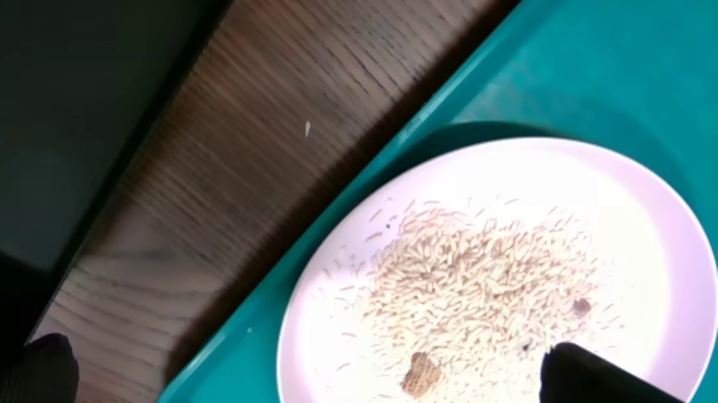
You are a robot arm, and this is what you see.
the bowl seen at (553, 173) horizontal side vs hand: right
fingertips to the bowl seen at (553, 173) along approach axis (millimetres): 106
